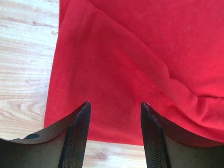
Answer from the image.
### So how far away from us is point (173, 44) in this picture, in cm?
about 16.0 cm

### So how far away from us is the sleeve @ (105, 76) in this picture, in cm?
about 15.8 cm

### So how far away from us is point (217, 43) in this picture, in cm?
about 16.4 cm

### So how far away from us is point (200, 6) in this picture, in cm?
about 15.1 cm

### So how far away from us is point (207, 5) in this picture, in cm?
about 15.1 cm

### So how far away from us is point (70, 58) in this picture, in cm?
about 14.9 cm

